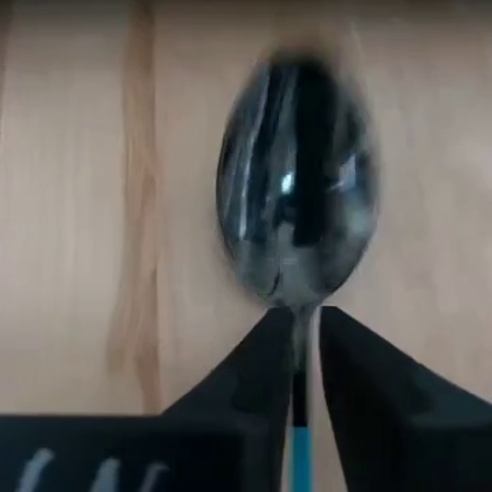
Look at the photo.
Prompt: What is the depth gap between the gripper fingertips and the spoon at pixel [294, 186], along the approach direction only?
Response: 0.6 cm

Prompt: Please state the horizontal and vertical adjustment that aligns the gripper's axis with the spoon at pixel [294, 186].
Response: 0.2 cm left, 3.3 cm up

